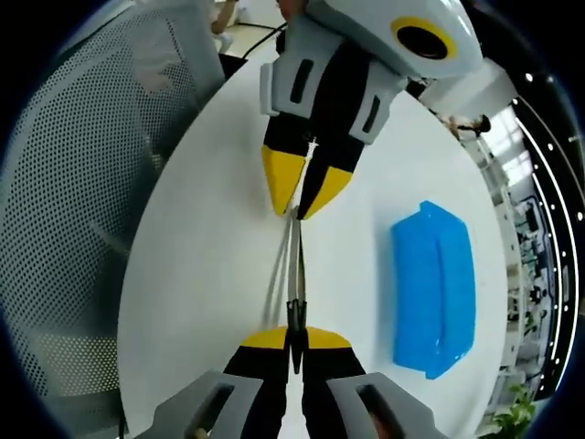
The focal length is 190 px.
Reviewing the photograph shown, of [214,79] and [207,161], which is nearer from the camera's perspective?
[207,161]

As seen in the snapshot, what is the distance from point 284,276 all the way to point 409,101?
0.67 m

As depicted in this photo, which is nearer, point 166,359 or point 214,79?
point 166,359

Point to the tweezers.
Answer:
(293, 266)

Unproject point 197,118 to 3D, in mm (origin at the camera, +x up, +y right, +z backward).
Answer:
(121, -101, -157)

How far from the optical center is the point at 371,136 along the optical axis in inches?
4.36

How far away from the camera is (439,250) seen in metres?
0.21

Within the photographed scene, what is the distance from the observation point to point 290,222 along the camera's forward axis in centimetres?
15.6

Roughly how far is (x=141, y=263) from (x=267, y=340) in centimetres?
10.4

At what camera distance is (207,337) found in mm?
109

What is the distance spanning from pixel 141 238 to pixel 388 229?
233 mm

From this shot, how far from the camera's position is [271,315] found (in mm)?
129

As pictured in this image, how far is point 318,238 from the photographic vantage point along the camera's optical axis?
6.32 inches

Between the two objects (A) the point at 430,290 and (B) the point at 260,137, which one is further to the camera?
(B) the point at 260,137

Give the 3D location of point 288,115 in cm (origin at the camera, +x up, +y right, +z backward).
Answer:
(6.4, -0.3, -9.0)

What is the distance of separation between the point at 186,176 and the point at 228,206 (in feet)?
0.15

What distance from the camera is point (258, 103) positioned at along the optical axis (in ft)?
0.62

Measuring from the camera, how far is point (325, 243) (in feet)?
0.53
